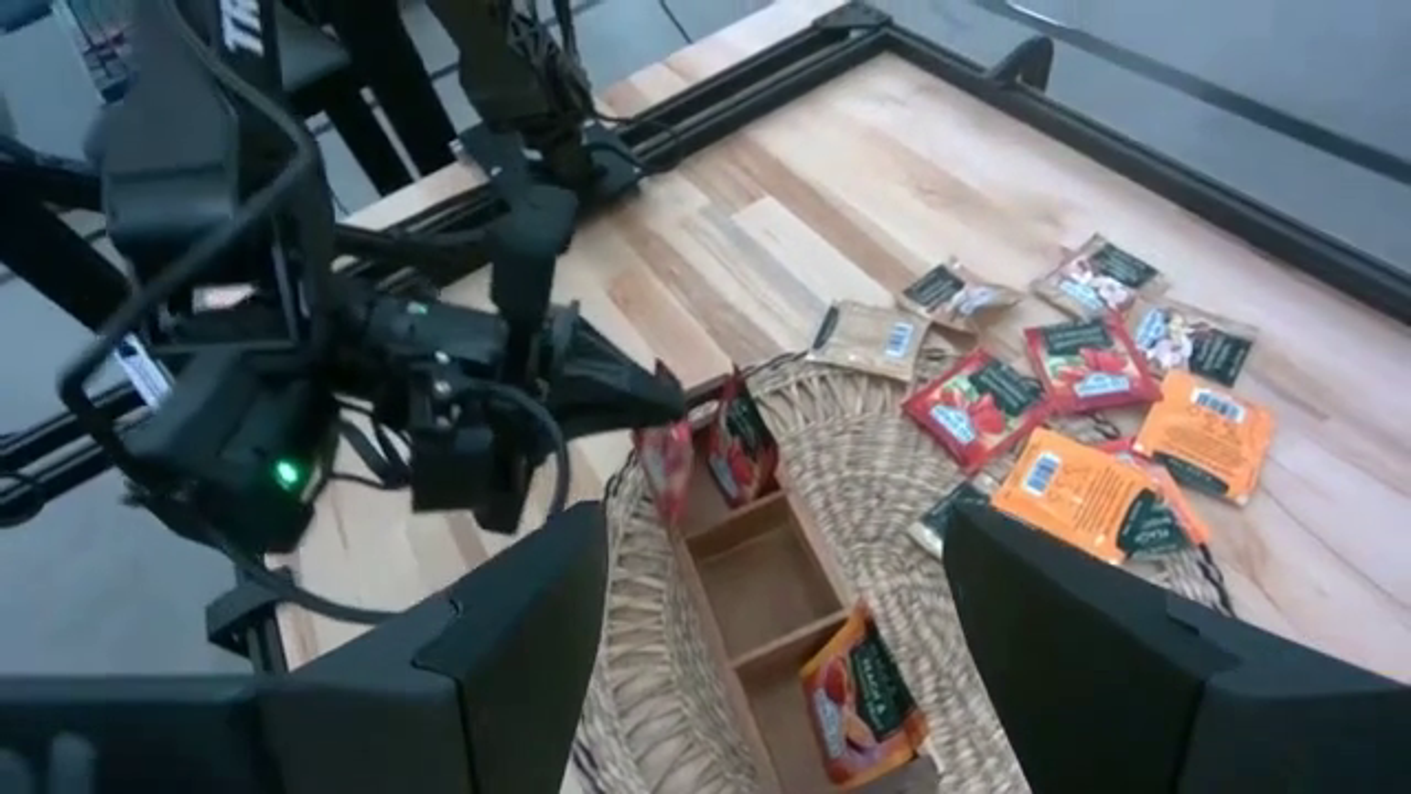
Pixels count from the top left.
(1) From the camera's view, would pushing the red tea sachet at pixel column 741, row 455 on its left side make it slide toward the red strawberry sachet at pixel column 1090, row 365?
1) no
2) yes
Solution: 2
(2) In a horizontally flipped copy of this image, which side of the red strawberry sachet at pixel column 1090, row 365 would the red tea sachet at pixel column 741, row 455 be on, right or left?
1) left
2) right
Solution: 2
